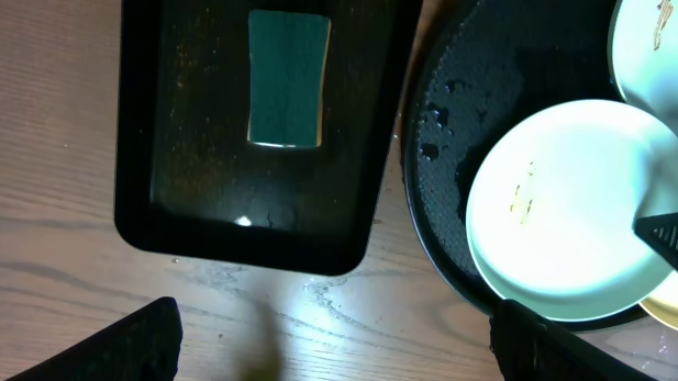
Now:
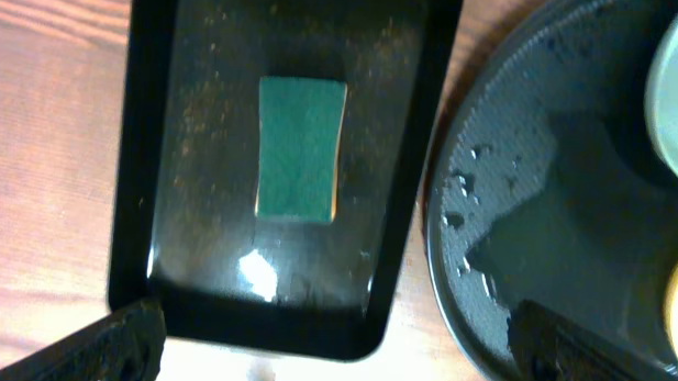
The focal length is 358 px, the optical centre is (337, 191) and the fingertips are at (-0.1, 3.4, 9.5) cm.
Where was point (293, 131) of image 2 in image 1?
[282, 63]
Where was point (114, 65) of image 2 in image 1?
[109, 0]
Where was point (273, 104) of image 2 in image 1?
[262, 36]
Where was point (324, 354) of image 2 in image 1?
[310, 271]
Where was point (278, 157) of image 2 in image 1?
[268, 88]
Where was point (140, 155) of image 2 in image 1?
[138, 87]
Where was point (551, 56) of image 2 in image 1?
out of view
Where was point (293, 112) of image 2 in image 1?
[282, 44]
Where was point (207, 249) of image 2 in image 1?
[203, 179]
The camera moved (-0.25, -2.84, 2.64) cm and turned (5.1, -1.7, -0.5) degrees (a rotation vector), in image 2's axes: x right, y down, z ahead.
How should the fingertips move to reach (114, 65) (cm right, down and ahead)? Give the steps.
In image 1: (109, 0)
Lens distortion: small
Without the rotation = (109, 0) rotated by (-5.1, 1.7, 0.5) degrees = (134, 40)
Parallax in y = 40 - 65 = -25 px
Pixels from centre = 40 - 191 = -151 px
Depth = (focal length · move down - pixels from centre · move ahead) / parallax = (358 · (-2.84) - (-151) · 2.64) / (-25) = (-1016.72 - (-398.64)) / (-25) = -618.08 / (-25) = 24.7 cm
Right of the camera ≈ -15.5 cm
Down from the camera ≈ -8.9 cm
From the fingertips = (right, down, depth) - fingertips = (-15.5, -8.9, 24.7) - (-0.1, 3.4, 9.5) = (-15.4, -12.3, 15.2) cm
If I closed now, would that point be between the fingertips? no
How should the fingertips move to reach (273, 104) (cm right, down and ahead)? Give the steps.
In image 1: (262, 36)
Lens distortion: small
Without the rotation = (262, 36) rotated by (-5.1, 1.7, 0.5) degrees = (276, 73)
Parallax in y = 73 - 104 = -31 px
Pixels from centre = 73 - 191 = -118 px
Depth = (focal length · move down - pixels from centre · move ahead) / parallax = (358 · (-2.84) - (-118) · 2.64) / (-31) = (-1016.72 - (-311.52)) / (-31) = -705.2 / (-31) = 22.7 cm
Right of the camera = (x - centre x) · depth / focal length = (273 - 337) · 22.7 / 358 = -4.1 cm
Down from the camera = (y - centre y) · depth / focal length = (104 - 191) · 22.7 / 358 = -5.5 cm
From the fingertips = (right, down, depth) - fingertips = (-4.1, -5.5, 22.7) - (-0.1, 3.4, 9.5) = (-4.0, -8.9, 13.2) cm
If I closed now, would that point be between the fingertips? no
